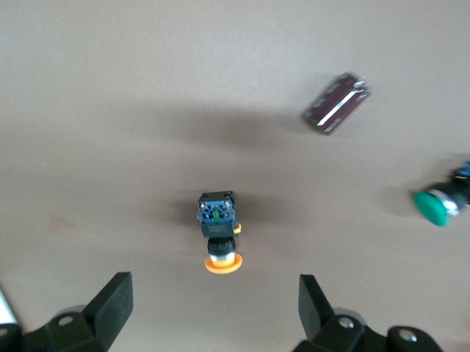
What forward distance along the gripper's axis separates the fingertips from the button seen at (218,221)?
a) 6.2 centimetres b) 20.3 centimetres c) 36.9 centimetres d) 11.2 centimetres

d

